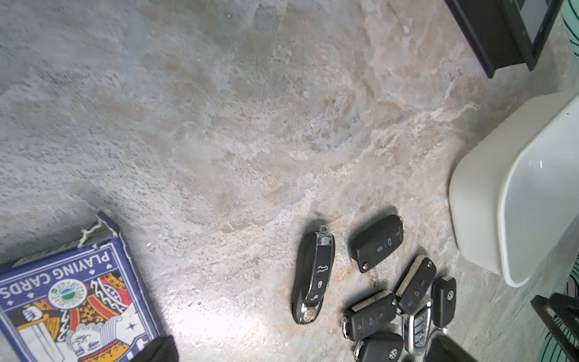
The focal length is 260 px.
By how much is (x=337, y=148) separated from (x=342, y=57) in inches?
2.65

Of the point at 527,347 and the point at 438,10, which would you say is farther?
the point at 527,347

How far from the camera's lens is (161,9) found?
0.156 m

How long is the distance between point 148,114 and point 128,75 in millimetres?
21

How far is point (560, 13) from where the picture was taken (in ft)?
1.177

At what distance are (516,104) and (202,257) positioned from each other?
426 mm

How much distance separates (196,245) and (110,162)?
69 millimetres

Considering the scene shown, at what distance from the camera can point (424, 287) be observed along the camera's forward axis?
27.7cm

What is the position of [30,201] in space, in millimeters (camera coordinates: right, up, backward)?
(-134, -10, -139)

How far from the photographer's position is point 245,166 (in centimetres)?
18.8

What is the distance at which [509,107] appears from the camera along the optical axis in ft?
1.094

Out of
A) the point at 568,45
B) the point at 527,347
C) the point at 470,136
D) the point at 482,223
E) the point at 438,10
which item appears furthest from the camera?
the point at 527,347

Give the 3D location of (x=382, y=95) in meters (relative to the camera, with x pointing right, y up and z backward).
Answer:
(0.085, 0.072, -0.236)

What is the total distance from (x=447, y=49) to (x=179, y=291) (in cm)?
32.1

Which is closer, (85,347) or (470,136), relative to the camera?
(85,347)

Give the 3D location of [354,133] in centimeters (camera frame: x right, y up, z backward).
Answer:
(5.8, 3.8, -22.8)

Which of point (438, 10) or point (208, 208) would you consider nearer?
point (208, 208)

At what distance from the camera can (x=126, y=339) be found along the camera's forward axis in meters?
0.147

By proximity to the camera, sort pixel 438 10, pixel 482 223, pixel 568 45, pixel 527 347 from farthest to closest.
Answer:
pixel 527 347 → pixel 568 45 → pixel 482 223 → pixel 438 10

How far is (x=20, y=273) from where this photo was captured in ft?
0.410

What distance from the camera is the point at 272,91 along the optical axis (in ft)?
0.625

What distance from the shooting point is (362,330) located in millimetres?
242

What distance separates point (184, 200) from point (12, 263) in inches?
3.36
